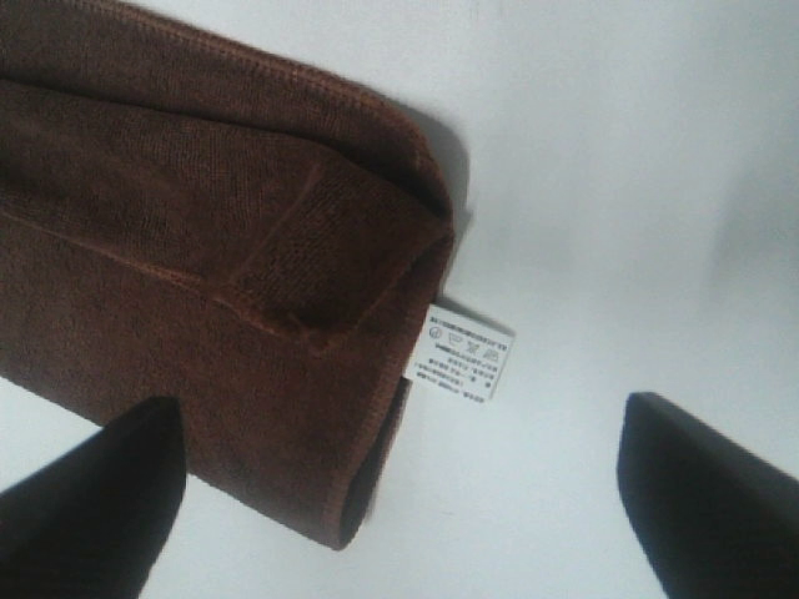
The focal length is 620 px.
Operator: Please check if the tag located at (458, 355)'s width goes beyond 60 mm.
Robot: No.
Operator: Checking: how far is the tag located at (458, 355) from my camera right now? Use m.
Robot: Somewhere near 0.200 m.
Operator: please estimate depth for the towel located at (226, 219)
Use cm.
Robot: 20.4 cm.
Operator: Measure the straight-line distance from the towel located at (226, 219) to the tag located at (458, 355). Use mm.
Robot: Around 87 mm.
